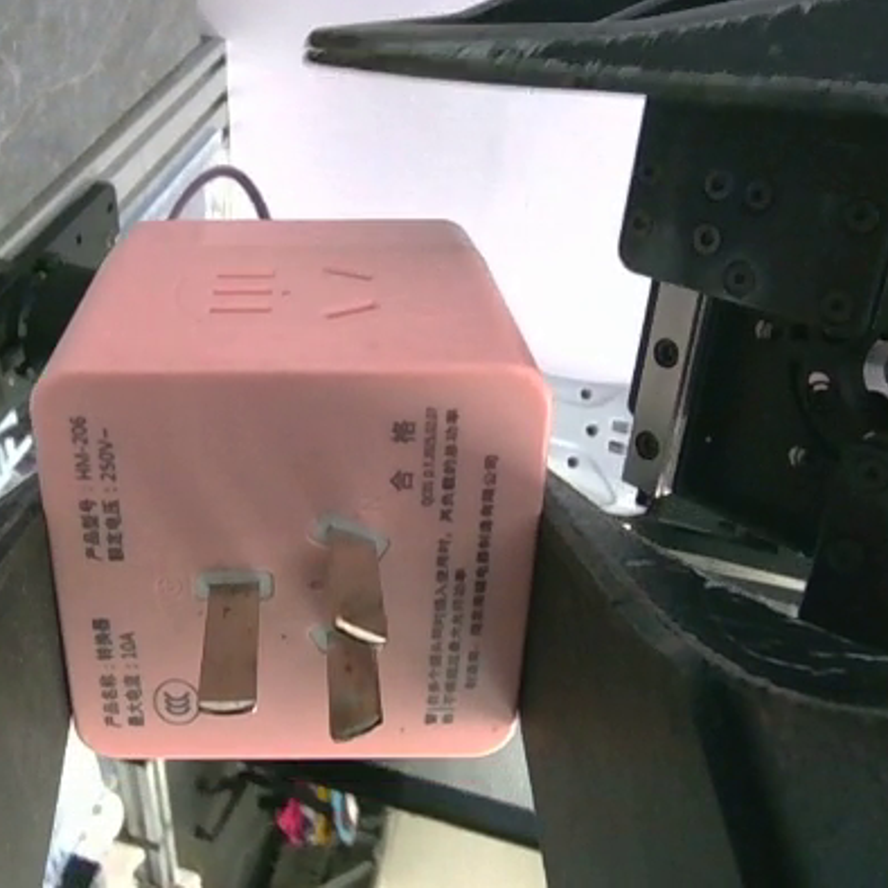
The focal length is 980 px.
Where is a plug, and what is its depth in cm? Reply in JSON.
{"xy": [280, 463], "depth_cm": 11.1}
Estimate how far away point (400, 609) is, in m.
0.118
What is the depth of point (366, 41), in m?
0.130
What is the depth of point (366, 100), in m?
0.732
